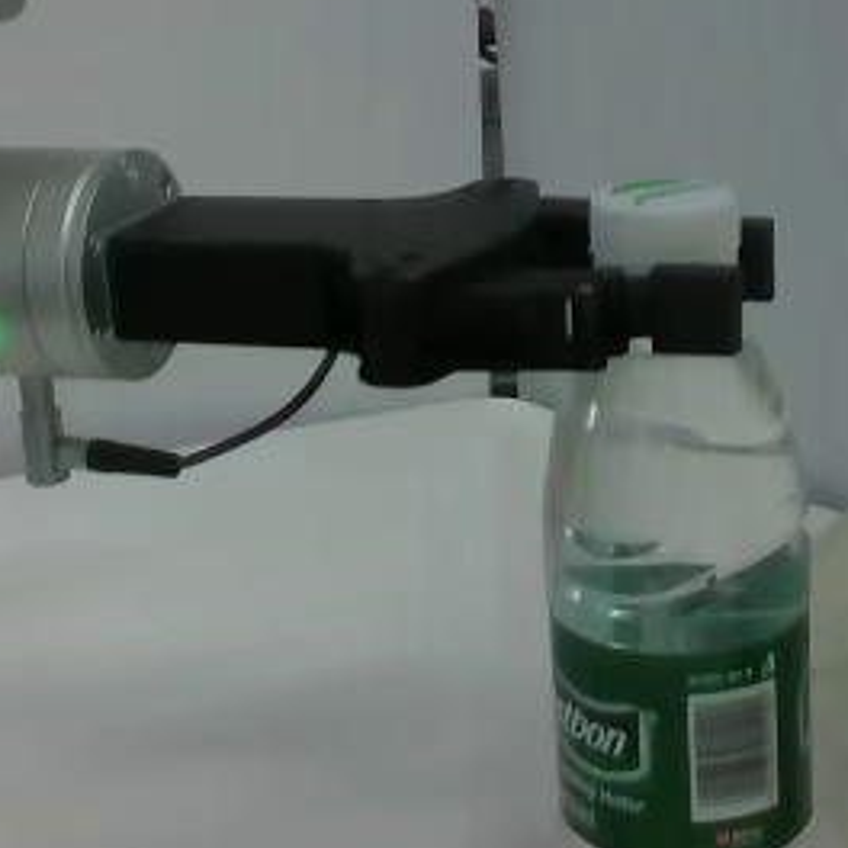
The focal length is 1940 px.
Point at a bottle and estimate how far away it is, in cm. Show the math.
Location: (676, 515)
Edges: (555, 654), (805, 651)
Span in pixels = √((805 − 555)² + (654 − 651)²) = 250 px
Real span ≈ 5.7 cm
Distance from the camera = focal length × real span ÷ span in pixels = 1940 × 5.7 ÷ 250 = 44.2 cm
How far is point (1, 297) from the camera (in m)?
0.48
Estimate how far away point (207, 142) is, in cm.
94.4
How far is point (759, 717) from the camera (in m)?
0.44
